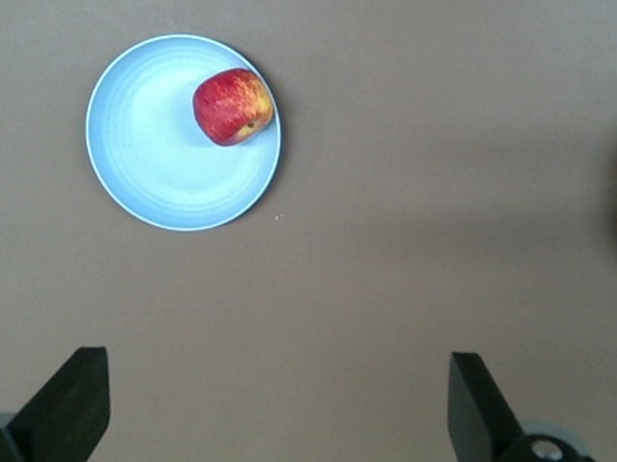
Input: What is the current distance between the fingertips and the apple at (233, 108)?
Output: Roughly 38.6 centimetres.
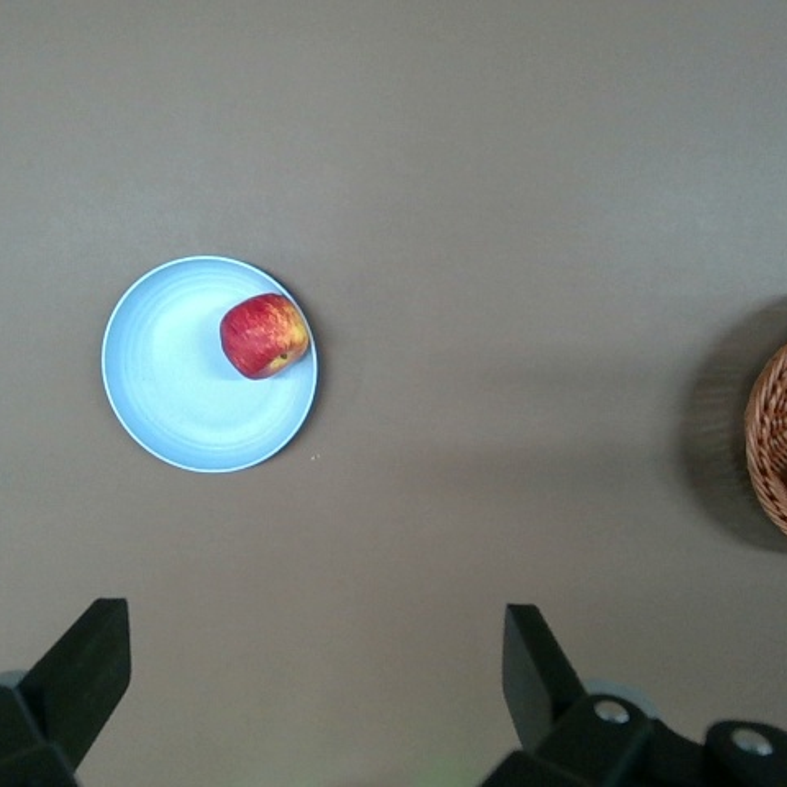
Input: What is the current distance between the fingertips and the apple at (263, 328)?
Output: Roughly 38.5 centimetres.
